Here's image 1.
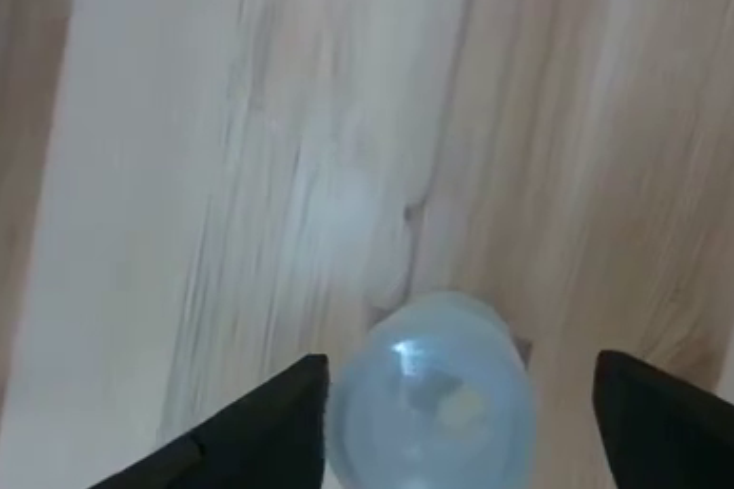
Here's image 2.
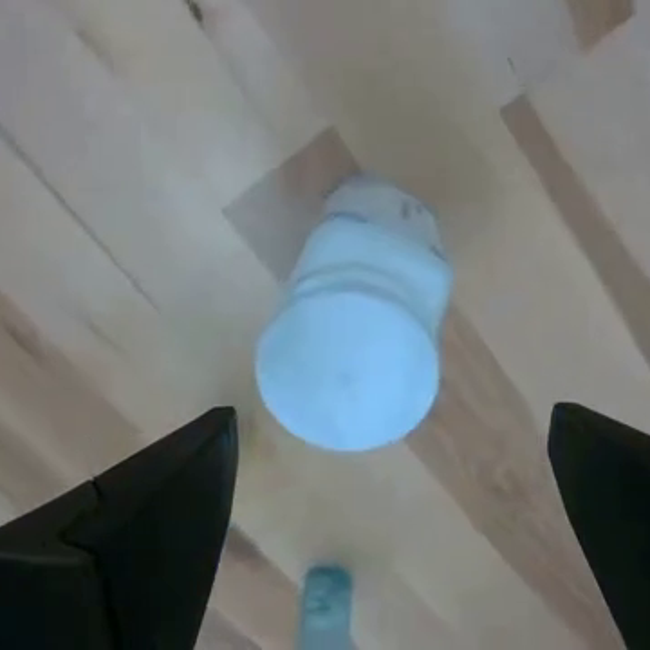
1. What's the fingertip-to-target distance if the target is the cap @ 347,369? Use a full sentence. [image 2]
From the fingertips, the distance to the cap @ 347,369 comes to 1.9 cm.
